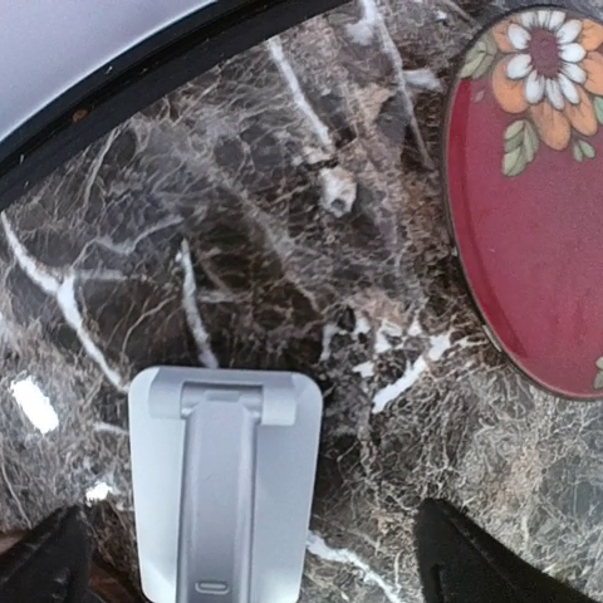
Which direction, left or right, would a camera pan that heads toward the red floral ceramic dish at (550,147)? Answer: Right.
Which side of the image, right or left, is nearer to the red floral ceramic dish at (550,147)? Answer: Right.
